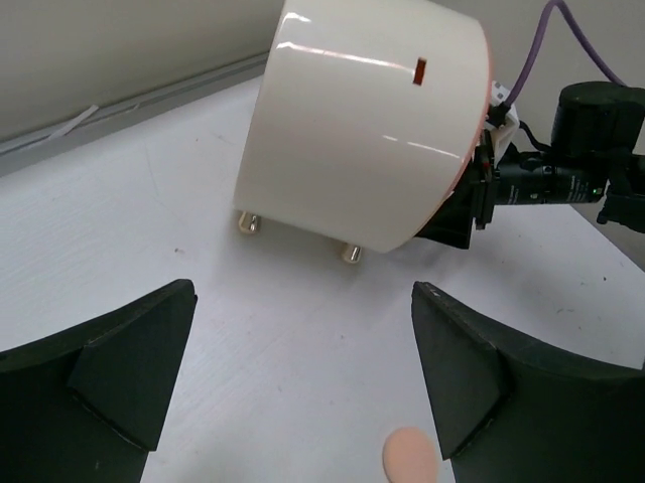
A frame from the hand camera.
Query: If you stretched a string from pixel <550, 424> straight to pixel <363, 221>, how long would it be?
Result: approximately 29.4 centimeters
Query: Would pixel <546, 395> be farther from the viewpoint than pixel <331, 204>? (yes/no)
Result: no
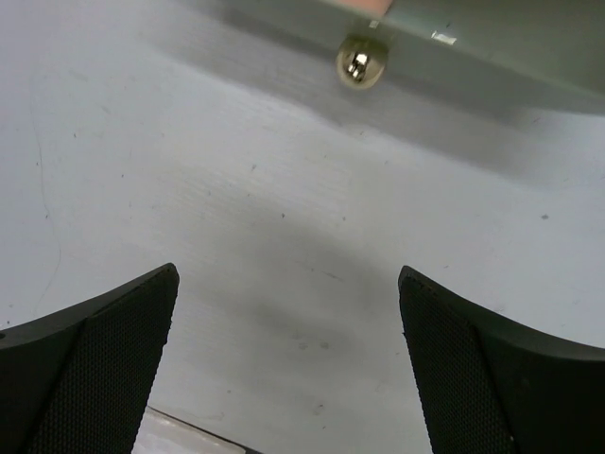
Query: If you stretched a string from pixel <466, 192> straight to pixel <548, 322>, how long would it be?
Result: approximately 10.8 centimeters
Query: Would pixel <43, 435> be farther from the viewpoint than pixel <548, 322>? (yes/no)
Result: no
